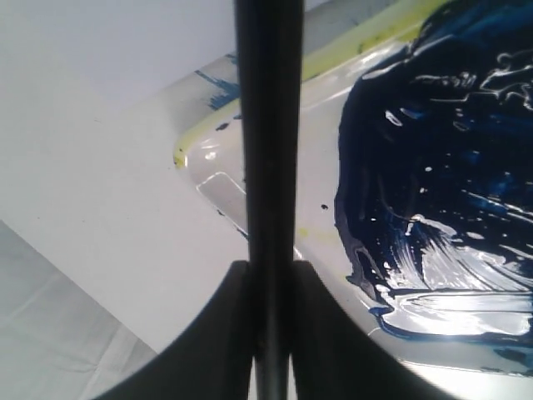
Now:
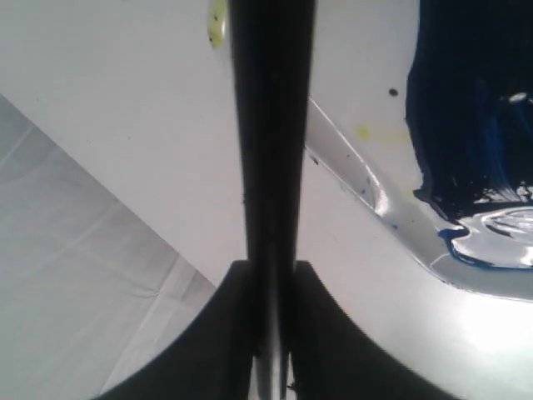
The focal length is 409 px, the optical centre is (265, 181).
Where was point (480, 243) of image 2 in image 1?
[402, 319]
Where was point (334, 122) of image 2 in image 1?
hidden
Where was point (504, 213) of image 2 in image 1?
[418, 297]
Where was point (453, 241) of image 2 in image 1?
[383, 316]
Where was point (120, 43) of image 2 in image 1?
[82, 146]
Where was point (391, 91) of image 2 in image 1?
[322, 206]
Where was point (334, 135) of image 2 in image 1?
hidden
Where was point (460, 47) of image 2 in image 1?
[371, 182]
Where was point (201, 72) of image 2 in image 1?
[160, 175]
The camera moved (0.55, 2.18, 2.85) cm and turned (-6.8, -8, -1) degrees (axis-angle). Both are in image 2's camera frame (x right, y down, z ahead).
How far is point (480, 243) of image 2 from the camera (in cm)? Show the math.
Same point in image 1: (402, 319)
Lens distortion: small
With the camera's turn undone = (402, 319) rotated by (6.8, 8, 1) degrees = (461, 276)
Shift in y = 276 - 243 = 33 px
Pixels from centre = 276 - 181 = 95 px
Depth = (focal length * move down - pixels from centre * move ahead) / shift = (409 * 2.18 - 95 * 2.85) / 33 = (891.62 - 270.75) / 33 = 620.87 / 33 = 18.8 cm
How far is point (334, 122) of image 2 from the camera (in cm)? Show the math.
Same point in image 1: hidden, so can't triangulate
Estimated depth ~ 17.6 cm
